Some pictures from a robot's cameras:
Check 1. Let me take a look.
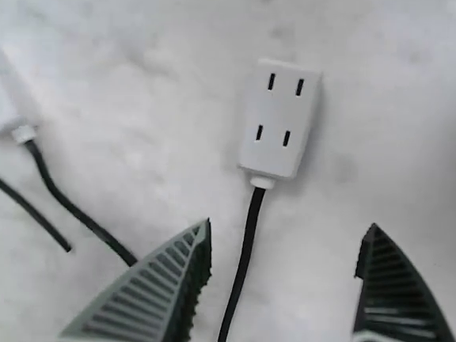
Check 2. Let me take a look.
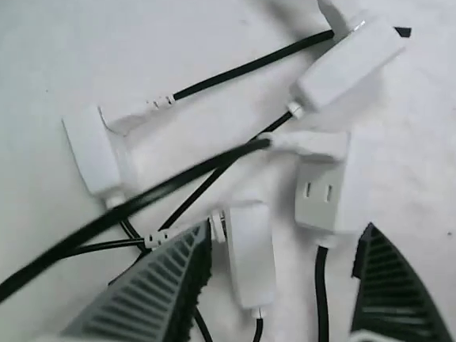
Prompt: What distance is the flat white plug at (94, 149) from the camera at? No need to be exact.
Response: 0.18 m

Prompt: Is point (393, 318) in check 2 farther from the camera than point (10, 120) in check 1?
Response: Nope

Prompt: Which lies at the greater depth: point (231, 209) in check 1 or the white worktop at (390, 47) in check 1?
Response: Point (231, 209) in check 1

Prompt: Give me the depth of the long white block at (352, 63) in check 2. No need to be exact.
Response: 0.15 m

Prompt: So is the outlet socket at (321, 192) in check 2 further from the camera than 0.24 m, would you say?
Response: Nope

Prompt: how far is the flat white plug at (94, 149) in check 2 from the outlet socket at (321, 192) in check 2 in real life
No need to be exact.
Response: 0.11 m

